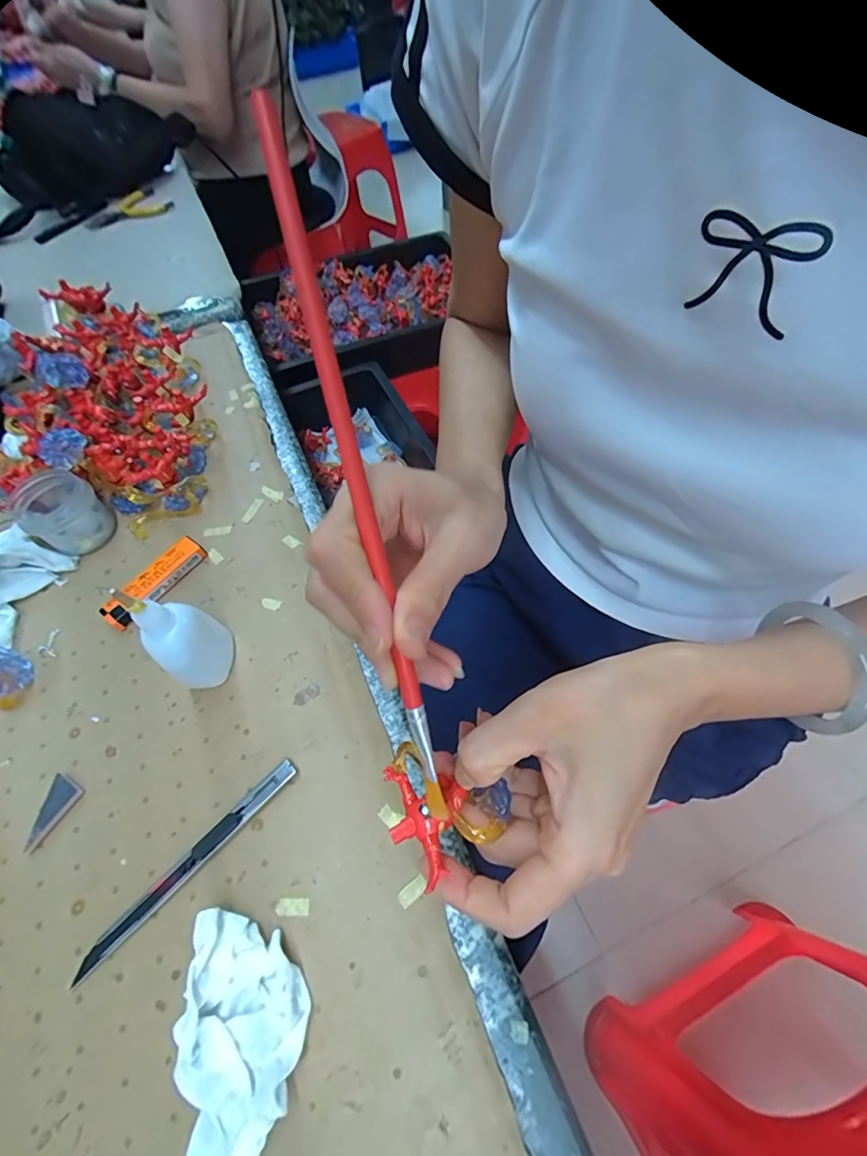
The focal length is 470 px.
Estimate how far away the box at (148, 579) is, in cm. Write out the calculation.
Edge pixels: (107, 623), (200, 545)
True size across the line of sight ≈ 9.0 cm
Apparent size = sqrt((200 - 107)^2 + (623 - 545)^2) = 121 px
Distance from the camera = focal length * true size / apparent size = 470 * 9.0 / 121 = 35.0 cm
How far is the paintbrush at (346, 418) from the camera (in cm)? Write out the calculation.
Edge pixels: (257, 88), (439, 819)
True size across the line of sight ≈ 27.4 cm
Apparent size = sqrt((439 - 257)^2 + (819 - 88)^2) = 753 px
Distance from the camera = focal length * true size / apparent size = 470 * 27.4 / 753 = 17.1 cm
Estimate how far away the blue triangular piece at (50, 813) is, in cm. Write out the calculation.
Edge pixels: (80, 786), (24, 851)
True size across the line of sight ≈ 5.1 cm
Apparent size = sqrt((80 - 24)^2 + (851 - 786)^2) = 86 px
Distance from the camera = focal length * true size / apparent size = 470 * 5.1 / 86 = 27.9 cm
